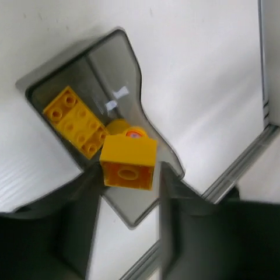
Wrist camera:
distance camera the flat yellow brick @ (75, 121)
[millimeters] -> ~199 millimeters
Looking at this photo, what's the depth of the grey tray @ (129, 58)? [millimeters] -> ~239 millimeters
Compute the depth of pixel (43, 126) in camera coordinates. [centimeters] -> ~20.6 centimeters
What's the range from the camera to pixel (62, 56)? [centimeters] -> ~19.8 centimeters
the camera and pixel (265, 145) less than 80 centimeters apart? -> Yep
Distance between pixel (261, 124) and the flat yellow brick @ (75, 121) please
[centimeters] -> ~39.4 centimeters
